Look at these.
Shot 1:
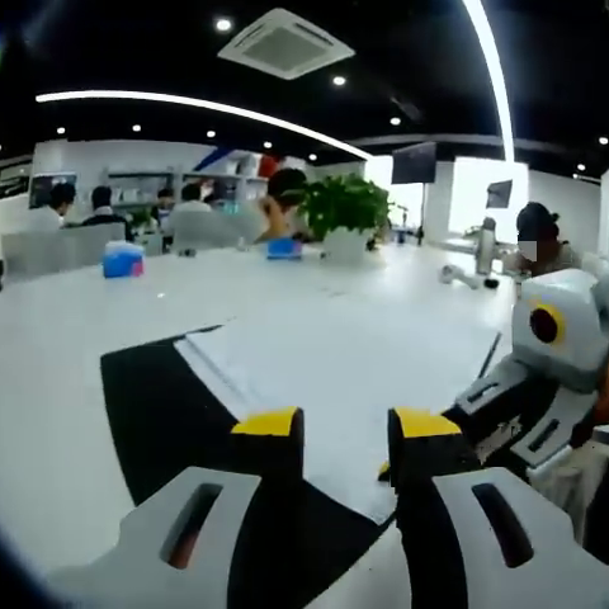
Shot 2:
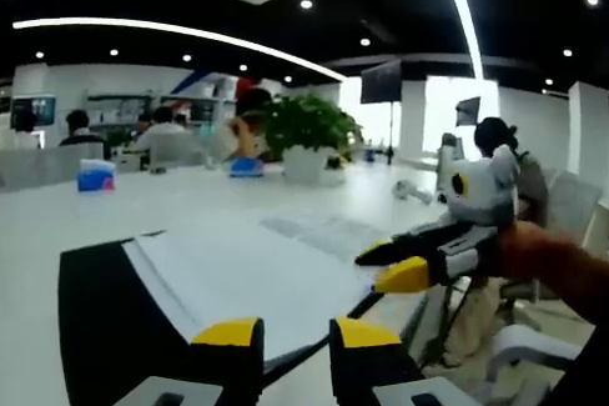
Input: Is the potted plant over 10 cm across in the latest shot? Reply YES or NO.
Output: YES
